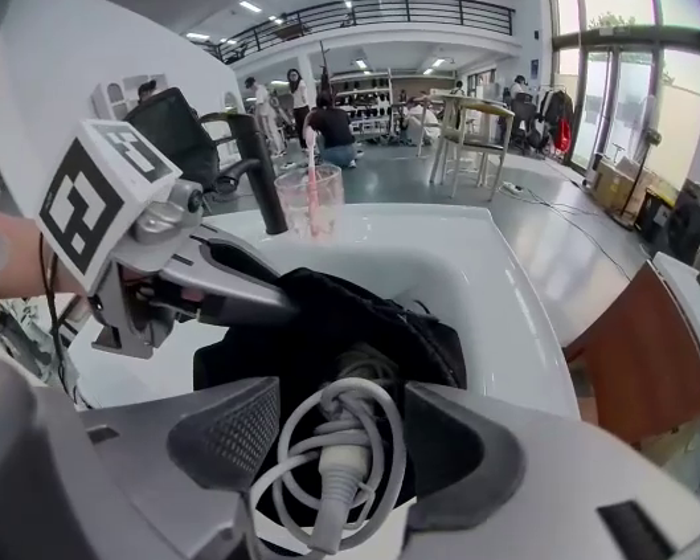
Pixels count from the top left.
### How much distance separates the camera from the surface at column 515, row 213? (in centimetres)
I'd estimate 121.5 centimetres.

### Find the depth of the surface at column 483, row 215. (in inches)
It's roughly 11.1 inches from the lens.

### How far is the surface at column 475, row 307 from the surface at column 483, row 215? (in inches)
About 7.5 inches.

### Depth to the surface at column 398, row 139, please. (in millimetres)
That's 2921 millimetres.

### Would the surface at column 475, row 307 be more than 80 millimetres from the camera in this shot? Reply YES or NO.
YES

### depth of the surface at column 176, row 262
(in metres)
It's about 0.093 metres away.

